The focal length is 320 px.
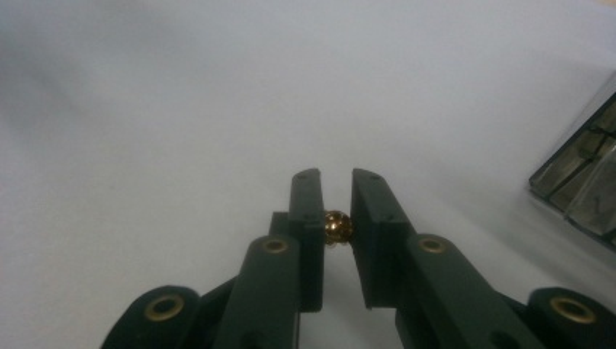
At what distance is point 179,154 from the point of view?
0.162 metres

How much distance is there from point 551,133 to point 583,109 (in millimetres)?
30

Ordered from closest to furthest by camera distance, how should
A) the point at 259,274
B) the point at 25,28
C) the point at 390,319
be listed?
the point at 259,274 < the point at 390,319 < the point at 25,28

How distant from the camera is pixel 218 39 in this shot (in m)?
0.226

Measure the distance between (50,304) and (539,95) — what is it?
0.268 metres

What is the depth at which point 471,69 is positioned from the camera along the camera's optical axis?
0.677 ft

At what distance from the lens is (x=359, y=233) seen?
0.084 meters

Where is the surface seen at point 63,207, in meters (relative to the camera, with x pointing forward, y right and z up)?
(0.144, -0.112, -0.015)

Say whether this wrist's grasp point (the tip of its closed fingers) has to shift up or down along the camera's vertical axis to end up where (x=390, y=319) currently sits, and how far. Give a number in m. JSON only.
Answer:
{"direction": "down", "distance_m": 0.047}

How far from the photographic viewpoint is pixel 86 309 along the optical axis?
0.118 metres

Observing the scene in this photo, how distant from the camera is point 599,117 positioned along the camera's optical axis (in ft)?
0.375

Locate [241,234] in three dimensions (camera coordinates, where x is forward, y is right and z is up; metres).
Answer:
(0.136, -0.028, -0.026)

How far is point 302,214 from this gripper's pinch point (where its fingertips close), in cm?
4.0

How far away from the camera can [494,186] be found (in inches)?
5.94

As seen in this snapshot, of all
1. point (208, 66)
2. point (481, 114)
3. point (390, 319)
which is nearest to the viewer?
point (390, 319)

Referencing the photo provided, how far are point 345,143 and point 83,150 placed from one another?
13.7 cm

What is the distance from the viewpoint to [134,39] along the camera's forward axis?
22.5 centimetres

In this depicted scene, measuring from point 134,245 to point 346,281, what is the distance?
0.295ft

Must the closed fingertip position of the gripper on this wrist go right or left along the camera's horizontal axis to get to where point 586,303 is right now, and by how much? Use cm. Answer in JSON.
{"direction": "right", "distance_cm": 4.0}

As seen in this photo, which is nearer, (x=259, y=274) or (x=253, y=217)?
(x=259, y=274)

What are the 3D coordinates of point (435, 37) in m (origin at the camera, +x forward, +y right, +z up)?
(0.229, 0.093, 0.100)

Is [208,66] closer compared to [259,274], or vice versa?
[259,274]

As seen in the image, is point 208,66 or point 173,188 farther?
point 208,66

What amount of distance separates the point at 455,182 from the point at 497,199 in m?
0.020

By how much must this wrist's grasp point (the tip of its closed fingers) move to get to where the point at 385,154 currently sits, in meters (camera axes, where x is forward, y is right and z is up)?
(0.050, 0.031, 0.017)

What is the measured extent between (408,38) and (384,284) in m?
0.205

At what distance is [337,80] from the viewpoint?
0.198 metres
